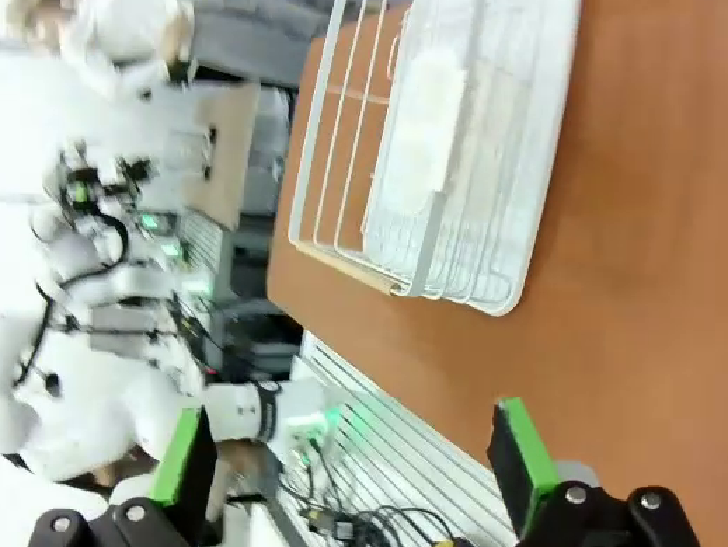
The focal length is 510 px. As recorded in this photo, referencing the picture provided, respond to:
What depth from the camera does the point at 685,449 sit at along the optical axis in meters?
0.335

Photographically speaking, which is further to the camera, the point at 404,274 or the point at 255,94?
the point at 255,94

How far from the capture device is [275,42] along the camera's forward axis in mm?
1696

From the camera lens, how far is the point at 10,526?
7.952 ft

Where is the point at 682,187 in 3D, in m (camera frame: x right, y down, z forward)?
(0.269, -0.075, 0.369)

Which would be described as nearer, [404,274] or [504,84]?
[504,84]

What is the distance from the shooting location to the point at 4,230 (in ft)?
9.498

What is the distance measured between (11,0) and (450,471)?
1911 mm

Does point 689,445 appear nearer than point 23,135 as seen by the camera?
Yes

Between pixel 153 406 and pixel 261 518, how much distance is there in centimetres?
59.3

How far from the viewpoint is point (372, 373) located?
0.746 meters

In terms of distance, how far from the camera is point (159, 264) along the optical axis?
2717 millimetres

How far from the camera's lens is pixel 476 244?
0.476m

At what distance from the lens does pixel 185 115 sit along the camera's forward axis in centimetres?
313.6

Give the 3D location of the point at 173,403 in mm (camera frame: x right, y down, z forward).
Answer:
(-353, 238, 879)

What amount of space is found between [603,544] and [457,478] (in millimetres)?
639

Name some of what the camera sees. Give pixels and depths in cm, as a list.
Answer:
- table [665,258]: 37.9 cm
- rack [467,157]: 44.9 cm

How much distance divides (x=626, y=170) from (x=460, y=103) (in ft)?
0.542
